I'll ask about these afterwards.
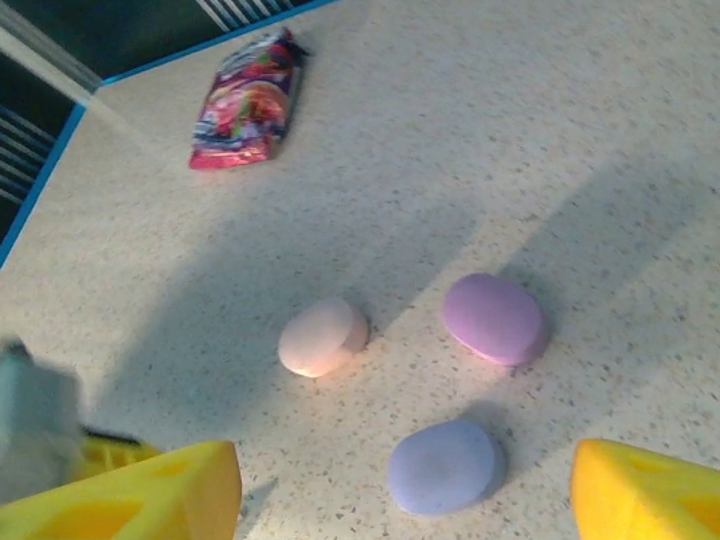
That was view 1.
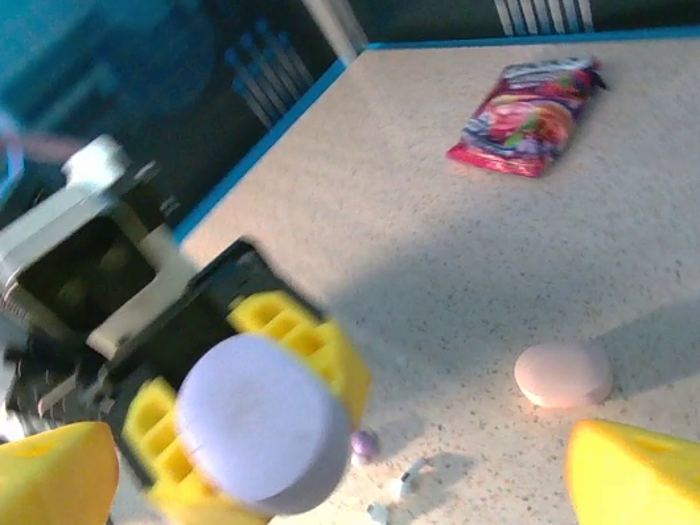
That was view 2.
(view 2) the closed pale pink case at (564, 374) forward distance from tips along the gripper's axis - 19.7 centimeters
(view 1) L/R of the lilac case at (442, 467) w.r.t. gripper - Right
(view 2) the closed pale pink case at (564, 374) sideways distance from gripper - Right: 14.8 centimeters
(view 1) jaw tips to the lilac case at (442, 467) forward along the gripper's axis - 11.9 centimeters
